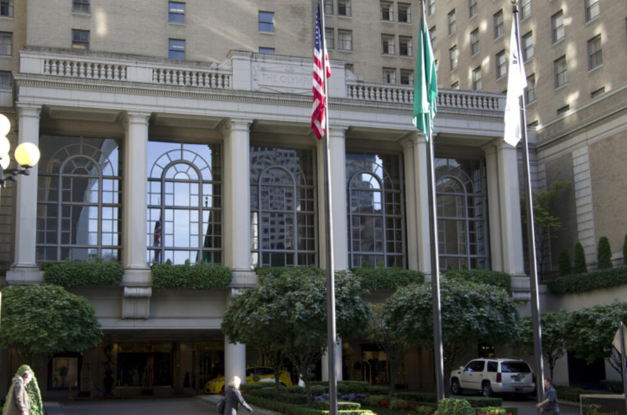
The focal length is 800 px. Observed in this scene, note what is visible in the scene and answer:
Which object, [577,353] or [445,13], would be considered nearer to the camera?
[577,353]

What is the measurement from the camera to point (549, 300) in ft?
141

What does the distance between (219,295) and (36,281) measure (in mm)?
8356

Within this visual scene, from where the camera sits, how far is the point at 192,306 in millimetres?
37329

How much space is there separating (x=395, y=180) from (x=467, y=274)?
23.6ft

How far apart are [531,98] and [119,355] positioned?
2990 cm

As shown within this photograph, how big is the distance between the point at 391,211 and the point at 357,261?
3550 millimetres

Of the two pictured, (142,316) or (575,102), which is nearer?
(142,316)

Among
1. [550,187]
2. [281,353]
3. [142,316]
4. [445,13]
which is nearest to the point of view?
[281,353]

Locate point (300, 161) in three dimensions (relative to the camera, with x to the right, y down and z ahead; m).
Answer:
(-0.69, -2.46, 42.49)

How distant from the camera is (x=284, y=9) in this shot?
165 feet

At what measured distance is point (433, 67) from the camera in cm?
2216

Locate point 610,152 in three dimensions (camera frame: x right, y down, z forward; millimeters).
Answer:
(15200, -2831, 41285)

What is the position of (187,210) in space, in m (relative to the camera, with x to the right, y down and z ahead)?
(-6.23, 0.16, 39.69)

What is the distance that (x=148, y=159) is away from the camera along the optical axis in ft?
130

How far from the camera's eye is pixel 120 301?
3609 centimetres

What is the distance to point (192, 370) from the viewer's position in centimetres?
4588

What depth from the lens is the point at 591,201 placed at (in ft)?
140

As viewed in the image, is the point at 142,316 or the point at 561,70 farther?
the point at 561,70

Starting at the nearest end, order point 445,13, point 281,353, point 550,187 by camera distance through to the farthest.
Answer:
point 281,353
point 550,187
point 445,13

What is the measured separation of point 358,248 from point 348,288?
630 inches

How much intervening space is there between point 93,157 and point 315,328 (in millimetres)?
18523

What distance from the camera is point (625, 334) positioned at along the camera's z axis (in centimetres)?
1661
